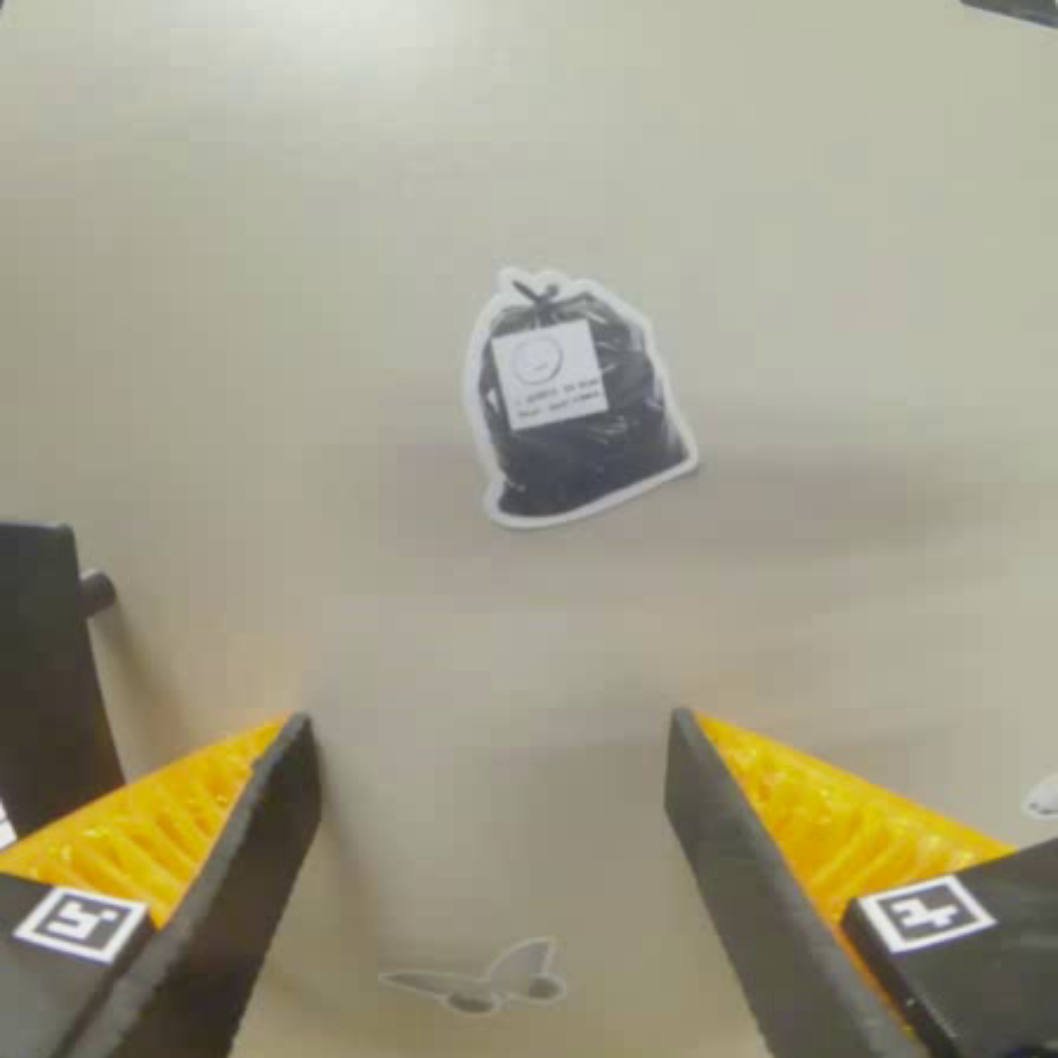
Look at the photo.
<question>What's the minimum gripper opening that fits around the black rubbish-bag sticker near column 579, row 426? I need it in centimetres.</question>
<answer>about 3.8 centimetres</answer>
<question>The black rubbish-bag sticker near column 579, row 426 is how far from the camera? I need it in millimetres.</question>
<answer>about 142 millimetres</answer>
